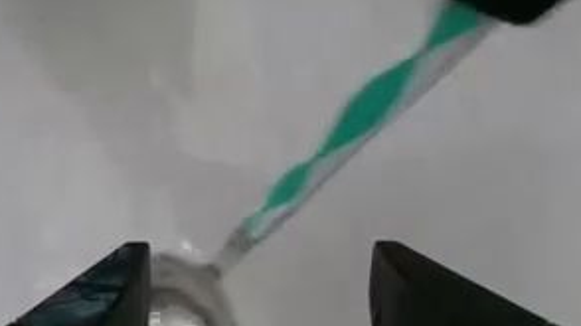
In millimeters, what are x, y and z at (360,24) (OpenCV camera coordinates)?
(31, -63, 298)

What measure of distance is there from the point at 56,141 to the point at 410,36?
0.166 meters

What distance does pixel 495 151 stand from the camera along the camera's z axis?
0.840 ft

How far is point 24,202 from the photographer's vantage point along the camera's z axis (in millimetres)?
271

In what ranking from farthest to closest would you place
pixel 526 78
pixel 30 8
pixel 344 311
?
pixel 30 8 > pixel 526 78 > pixel 344 311

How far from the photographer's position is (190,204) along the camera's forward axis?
0.260m

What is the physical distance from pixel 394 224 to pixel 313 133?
52 mm

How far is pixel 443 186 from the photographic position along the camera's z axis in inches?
9.89

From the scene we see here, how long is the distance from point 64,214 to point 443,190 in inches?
6.09

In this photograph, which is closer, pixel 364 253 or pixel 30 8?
pixel 364 253

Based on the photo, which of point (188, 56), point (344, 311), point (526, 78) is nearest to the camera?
point (344, 311)

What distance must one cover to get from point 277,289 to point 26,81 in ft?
0.560

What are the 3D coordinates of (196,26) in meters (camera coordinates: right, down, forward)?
(-0.047, -0.067, 0.312)

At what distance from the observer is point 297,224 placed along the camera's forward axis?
0.249 meters

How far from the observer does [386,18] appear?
0.298 meters

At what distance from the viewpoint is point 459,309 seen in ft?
0.268

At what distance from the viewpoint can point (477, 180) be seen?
0.250 metres

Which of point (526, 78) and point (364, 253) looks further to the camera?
point (526, 78)

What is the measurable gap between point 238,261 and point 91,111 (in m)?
0.107

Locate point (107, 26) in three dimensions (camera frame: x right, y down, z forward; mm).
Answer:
(-94, -70, 321)

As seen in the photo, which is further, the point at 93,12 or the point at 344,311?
the point at 93,12

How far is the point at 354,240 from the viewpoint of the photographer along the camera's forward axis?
0.243m
